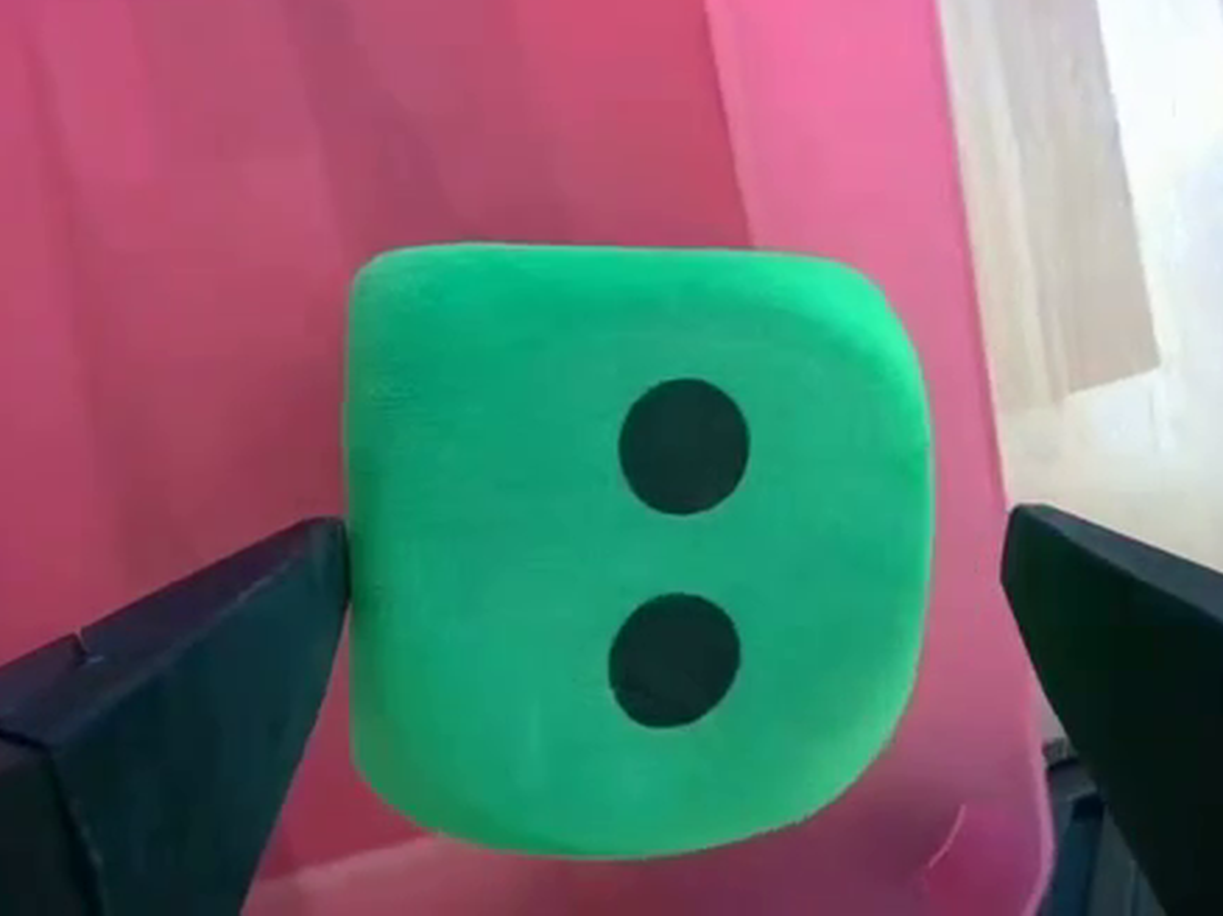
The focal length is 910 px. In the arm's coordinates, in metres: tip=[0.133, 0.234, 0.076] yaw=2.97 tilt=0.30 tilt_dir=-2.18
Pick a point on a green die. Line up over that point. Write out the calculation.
Green die: at (638, 439)
Spot straight below the gripper: (700, 563)
Offset right in the picture ~ -0.008 m
Offset up in the picture ~ 0.015 m
Picture right, in the arm's axes = (cos(yaw), sin(yaw)) = (cos(2.97), sin(2.97)) = (-0.985, 0.171)
Picture up, in the arm's axes = (-sin(yaw), cos(yaw)) = (-0.171, -0.985)
Move = offset right * picture right + offset up * picture up = -0.008 * (-0.985, 0.171) + 0.015 * (-0.171, -0.985) = (0.005, -0.016) m
New position = tip + move = (0.133, 0.234) + (0.005, -0.016) = (0.138, 0.218) m
Distance to move = sqrt(0.005**2 + (-0.016)**2) = 0.017 m
Already lined up (within 0.02 m)? 0.017 < 0.02, so yes
